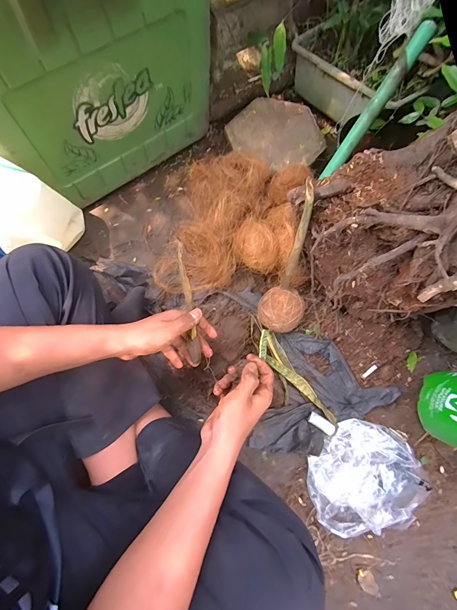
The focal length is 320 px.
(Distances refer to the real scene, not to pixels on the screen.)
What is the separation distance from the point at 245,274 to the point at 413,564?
61.2cm

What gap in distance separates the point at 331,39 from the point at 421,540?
1063 millimetres

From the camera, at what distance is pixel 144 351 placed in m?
0.431

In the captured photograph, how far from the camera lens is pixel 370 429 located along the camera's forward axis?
1.959ft

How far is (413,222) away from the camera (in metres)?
0.380

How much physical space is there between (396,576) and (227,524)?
0.420m

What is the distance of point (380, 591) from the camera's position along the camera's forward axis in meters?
0.551

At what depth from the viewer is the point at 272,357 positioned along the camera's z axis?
1.968 ft

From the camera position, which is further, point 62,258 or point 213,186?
point 213,186

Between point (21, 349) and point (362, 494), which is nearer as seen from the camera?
point (21, 349)

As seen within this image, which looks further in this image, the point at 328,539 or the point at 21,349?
the point at 328,539

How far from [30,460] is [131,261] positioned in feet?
1.346

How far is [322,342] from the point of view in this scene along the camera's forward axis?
2.037 feet

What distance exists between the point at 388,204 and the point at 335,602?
2.198ft

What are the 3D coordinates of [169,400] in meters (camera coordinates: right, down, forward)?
(-0.113, 0.185, 0.610)

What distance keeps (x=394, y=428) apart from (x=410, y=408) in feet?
0.168

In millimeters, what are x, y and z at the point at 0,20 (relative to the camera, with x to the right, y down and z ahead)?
(-265, -330, 367)

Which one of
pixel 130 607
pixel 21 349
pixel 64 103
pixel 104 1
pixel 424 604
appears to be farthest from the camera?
pixel 424 604

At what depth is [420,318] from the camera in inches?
24.36

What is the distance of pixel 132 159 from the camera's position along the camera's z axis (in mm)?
664

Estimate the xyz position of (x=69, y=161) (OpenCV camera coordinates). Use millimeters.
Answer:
(-291, -261, 577)

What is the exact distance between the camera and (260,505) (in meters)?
0.380

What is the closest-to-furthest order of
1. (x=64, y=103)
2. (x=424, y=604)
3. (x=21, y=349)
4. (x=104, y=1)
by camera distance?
(x=21, y=349) → (x=104, y=1) → (x=64, y=103) → (x=424, y=604)
